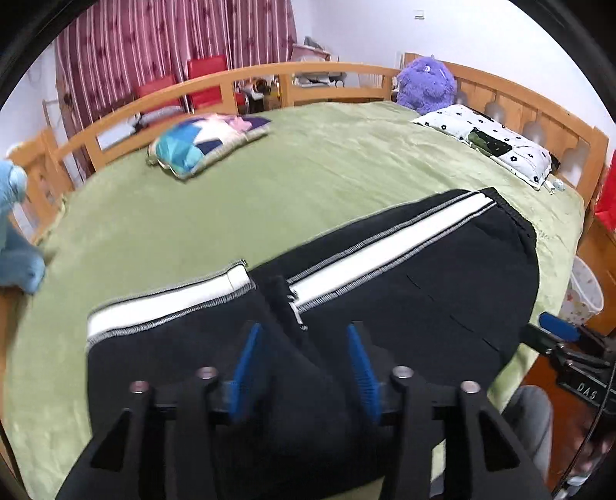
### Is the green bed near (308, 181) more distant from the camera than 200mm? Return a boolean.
True

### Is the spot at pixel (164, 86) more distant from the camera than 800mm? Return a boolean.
True

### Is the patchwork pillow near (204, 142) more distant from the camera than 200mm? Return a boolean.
True

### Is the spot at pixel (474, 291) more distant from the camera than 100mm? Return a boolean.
True

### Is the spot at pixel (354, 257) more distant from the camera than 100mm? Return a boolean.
True

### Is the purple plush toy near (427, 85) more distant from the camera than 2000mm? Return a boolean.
False

